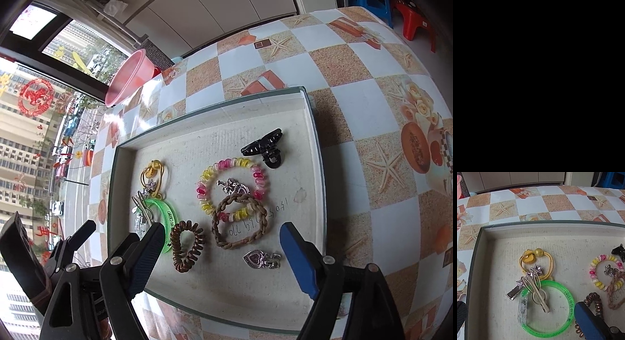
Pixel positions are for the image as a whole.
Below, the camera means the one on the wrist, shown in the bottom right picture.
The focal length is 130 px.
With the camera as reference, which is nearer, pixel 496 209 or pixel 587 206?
pixel 496 209

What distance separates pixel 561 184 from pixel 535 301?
1.488 meters

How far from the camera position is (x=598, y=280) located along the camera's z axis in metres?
0.186

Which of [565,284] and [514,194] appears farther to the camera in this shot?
[514,194]

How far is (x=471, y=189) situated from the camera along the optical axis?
1104 millimetres

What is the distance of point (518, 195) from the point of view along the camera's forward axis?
30.0cm

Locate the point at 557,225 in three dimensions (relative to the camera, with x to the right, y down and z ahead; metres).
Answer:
(0.028, -0.050, 0.209)

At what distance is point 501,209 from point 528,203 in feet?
0.201

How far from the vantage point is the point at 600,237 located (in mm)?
233

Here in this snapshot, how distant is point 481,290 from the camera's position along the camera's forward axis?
0.541 feet

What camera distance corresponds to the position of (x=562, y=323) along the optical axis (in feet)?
0.500

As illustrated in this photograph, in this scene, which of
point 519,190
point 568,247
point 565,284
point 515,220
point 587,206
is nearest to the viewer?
point 565,284

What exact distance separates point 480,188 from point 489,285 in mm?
1351

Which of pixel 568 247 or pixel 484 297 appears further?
pixel 568 247

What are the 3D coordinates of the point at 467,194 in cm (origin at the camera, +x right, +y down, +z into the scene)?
(-65.5, -59.8, 97.3)

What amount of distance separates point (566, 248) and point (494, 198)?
221 millimetres

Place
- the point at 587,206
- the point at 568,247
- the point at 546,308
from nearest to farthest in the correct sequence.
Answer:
the point at 546,308 → the point at 568,247 → the point at 587,206

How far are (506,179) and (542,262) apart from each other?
1.290 meters

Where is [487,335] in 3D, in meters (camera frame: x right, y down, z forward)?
(-0.067, 0.105, 0.137)

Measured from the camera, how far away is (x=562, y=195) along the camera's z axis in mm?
306

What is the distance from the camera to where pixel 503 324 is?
5.82 inches

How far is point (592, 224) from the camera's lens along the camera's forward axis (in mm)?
210

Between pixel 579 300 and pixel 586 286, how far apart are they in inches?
0.98
